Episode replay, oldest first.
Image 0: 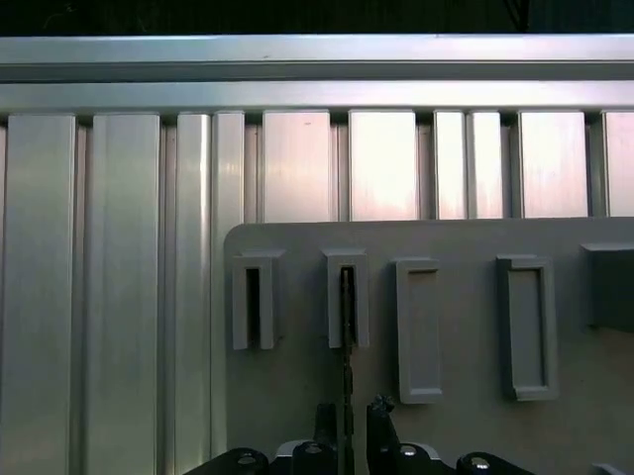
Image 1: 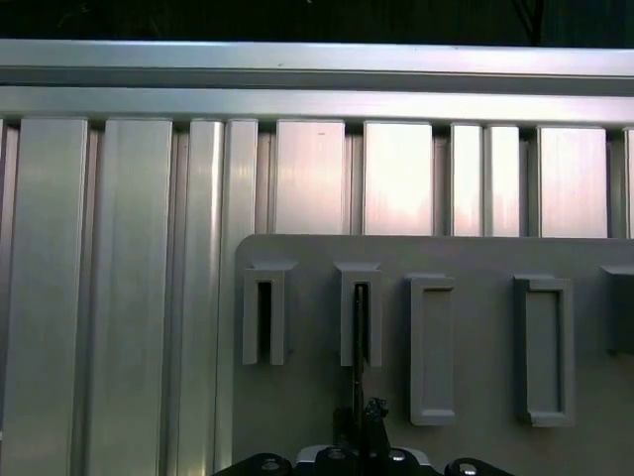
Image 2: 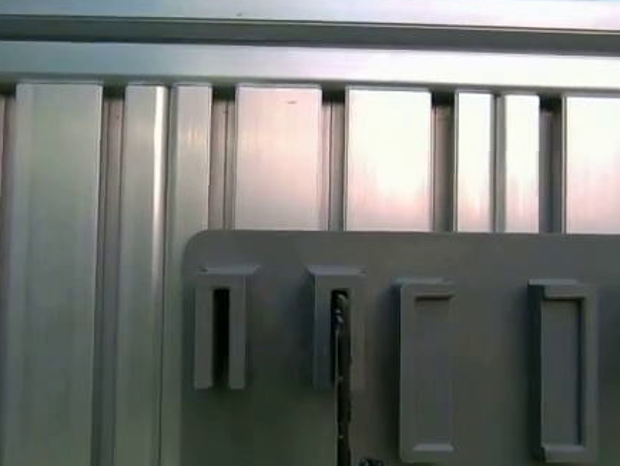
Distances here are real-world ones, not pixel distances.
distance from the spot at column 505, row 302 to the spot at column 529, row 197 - 40mm
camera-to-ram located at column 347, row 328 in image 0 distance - 147mm
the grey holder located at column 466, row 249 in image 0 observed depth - 171mm
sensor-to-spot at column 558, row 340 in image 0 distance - 172mm
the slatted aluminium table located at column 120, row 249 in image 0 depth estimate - 176mm
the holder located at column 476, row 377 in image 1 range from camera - 166mm
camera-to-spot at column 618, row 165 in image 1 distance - 178mm
